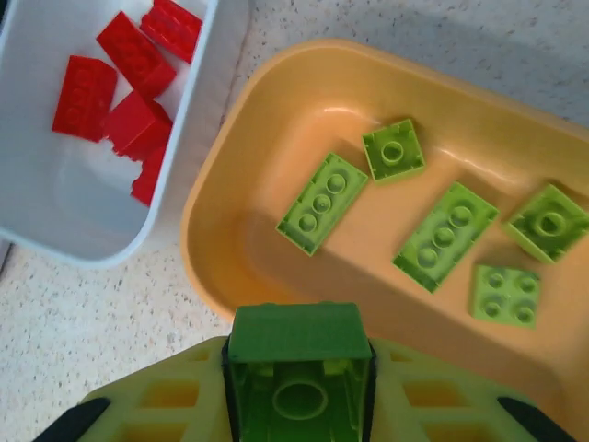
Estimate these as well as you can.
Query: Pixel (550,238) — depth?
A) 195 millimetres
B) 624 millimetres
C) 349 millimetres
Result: A
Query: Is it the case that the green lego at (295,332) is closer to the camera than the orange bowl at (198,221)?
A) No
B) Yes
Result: B
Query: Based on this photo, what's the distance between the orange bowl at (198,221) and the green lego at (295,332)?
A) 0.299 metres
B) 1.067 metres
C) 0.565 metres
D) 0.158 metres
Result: D
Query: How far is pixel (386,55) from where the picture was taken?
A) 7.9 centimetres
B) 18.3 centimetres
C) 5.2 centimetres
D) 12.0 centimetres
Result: B
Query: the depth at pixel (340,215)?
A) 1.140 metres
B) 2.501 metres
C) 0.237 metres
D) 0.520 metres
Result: C
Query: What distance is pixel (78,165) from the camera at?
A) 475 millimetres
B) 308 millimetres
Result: B
